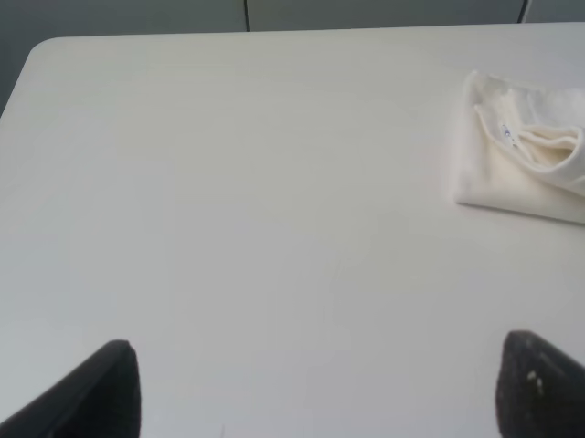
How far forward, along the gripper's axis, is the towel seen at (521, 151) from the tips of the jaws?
Looks like 0.332 m.
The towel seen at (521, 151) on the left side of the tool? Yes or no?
no
